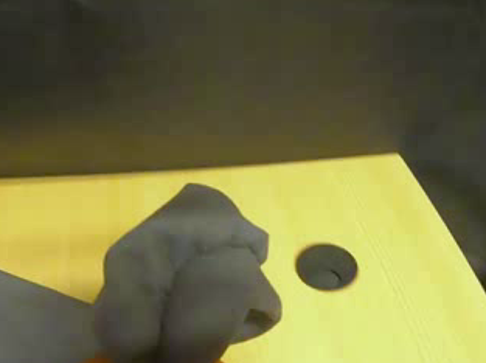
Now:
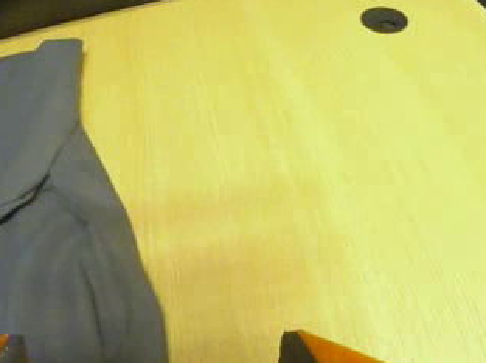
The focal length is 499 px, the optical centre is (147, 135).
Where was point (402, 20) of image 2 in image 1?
[350, 270]
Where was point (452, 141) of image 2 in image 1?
out of view
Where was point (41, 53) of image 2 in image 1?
out of view
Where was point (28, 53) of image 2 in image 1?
out of view
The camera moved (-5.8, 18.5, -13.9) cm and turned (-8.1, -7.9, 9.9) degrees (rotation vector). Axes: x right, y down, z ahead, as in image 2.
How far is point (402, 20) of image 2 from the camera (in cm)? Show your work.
Same point in image 1: (350, 270)
Lens distortion: too large to triangulate
Estimated depth ≈ 50.6 cm
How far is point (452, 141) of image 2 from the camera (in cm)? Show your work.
Same point in image 1: out of view, so can't triangulate
Estimated depth ≈ 37.0 cm
